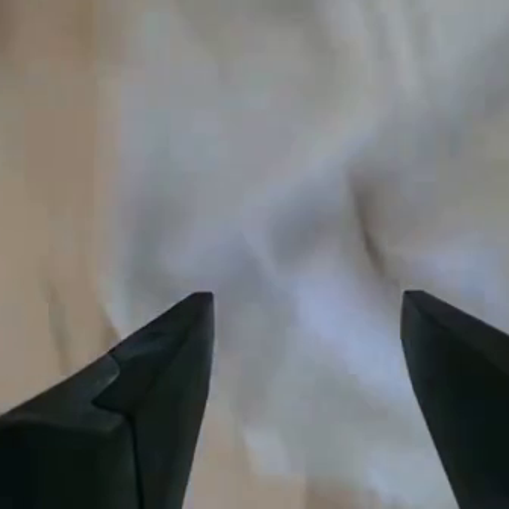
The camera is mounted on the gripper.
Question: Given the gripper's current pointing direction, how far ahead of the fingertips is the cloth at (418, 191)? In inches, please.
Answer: ~3.4 inches

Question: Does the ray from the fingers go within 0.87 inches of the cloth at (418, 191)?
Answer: no

